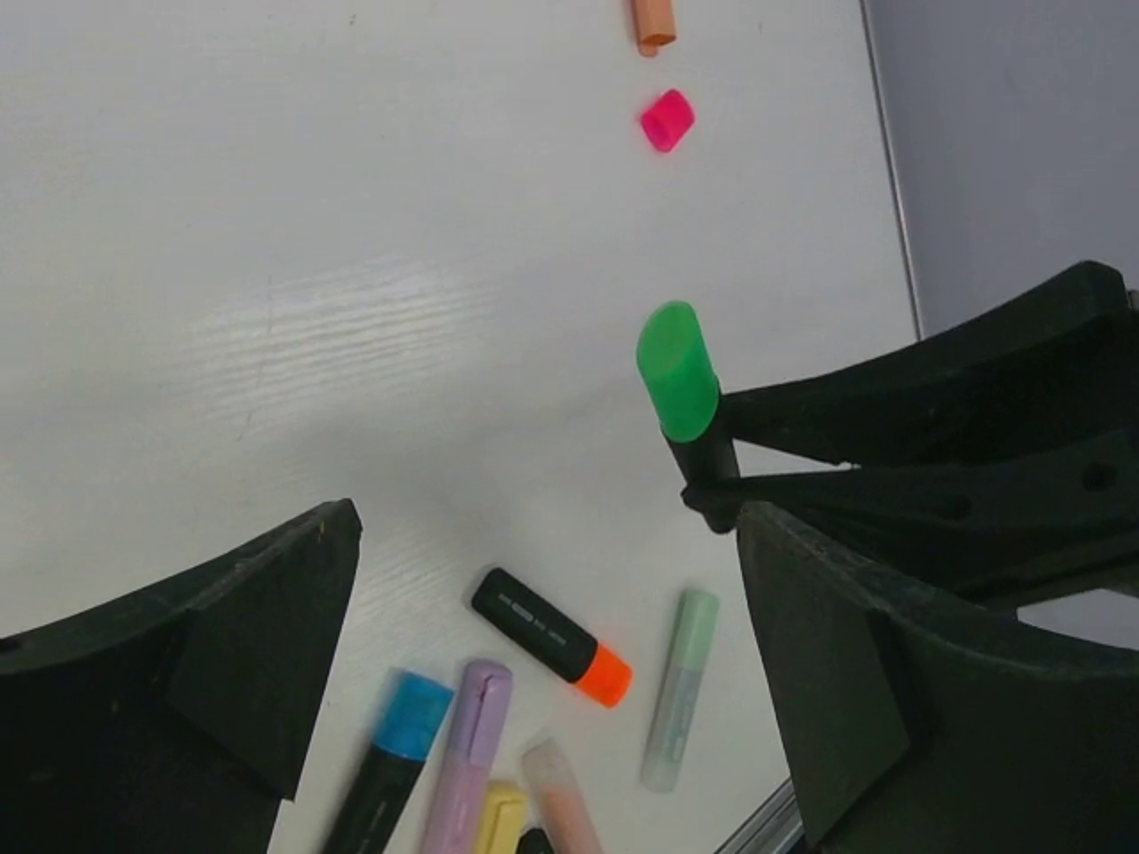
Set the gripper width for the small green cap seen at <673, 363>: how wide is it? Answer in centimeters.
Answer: 1.9
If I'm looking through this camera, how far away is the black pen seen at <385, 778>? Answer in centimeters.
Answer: 29.7
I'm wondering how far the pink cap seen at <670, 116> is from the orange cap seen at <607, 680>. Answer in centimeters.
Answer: 32.5
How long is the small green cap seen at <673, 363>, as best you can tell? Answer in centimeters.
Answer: 3.8
